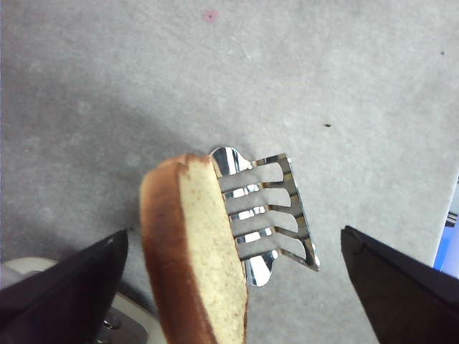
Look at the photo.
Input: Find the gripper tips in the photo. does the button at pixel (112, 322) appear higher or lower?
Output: lower
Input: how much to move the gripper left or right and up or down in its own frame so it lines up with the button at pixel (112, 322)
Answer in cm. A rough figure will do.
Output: 8 cm left and 10 cm down
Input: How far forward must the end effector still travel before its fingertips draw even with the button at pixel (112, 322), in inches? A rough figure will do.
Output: 2 in
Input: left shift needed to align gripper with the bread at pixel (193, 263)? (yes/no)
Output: yes
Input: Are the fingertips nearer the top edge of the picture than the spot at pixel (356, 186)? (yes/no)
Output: no
